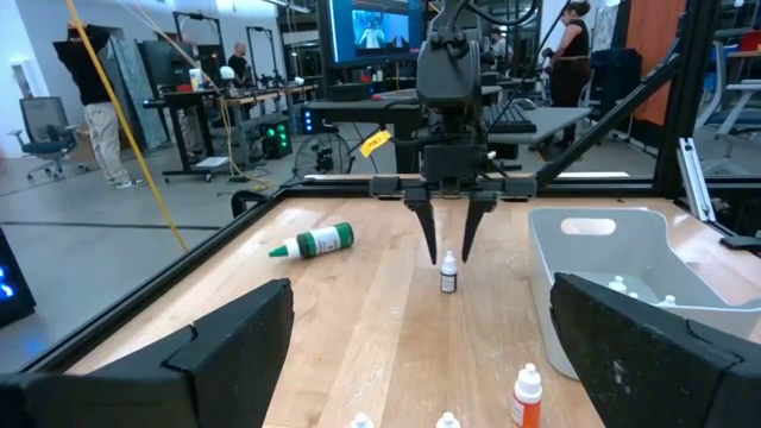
If a laser pointer's dot moved from the small orange bottle at column 527, row 396 to the green bottle at column 321, row 241 on a screen displaying this picture, would it travel right or left? left
Is `depth(the green bottle at column 321, row 241) - depth(the small orange bottle at column 527, row 396)` positive or negative? positive
If I crop a thin strip at a time from the left side, which of the small orange bottle at column 527, row 396 or the green bottle at column 321, row 241 stays in the picture longer? the small orange bottle
